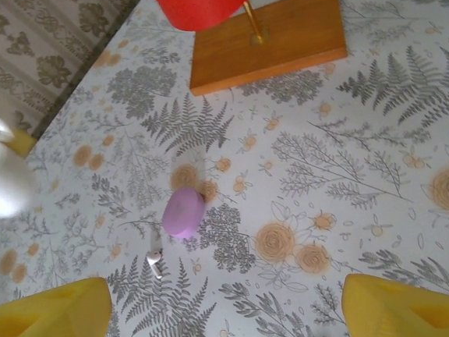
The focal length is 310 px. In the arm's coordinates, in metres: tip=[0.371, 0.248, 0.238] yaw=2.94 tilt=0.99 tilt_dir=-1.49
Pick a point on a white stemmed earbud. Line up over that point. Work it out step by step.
White stemmed earbud: pixel (153, 257)
Where the gripper would land: (323, 319)
Error right in the picture ≈ -0.183 m
Error up in the picture ≈ 0.075 m
Picture right, in the arm's axes = (cos(yaw), sin(yaw)) = (cos(2.94), sin(2.94)) = (-0.980, 0.200)
Picture up, in the arm's axes = (-sin(yaw), cos(yaw)) = (-0.200, -0.980)
Move = error right * picture right + error up * picture up = -0.183 * (-0.980, 0.200) + 0.075 * (-0.200, -0.980) = (0.164, -0.110) m
Target = tip + move = (0.371, 0.248) + (0.164, -0.110) = (0.535, 0.138) m
Length of the move = sqrt(0.164^2 + (-0.110)^2) = 0.197 m
Lined up before moving (within 0.02 m)? 0.197 >= 0.02, so no
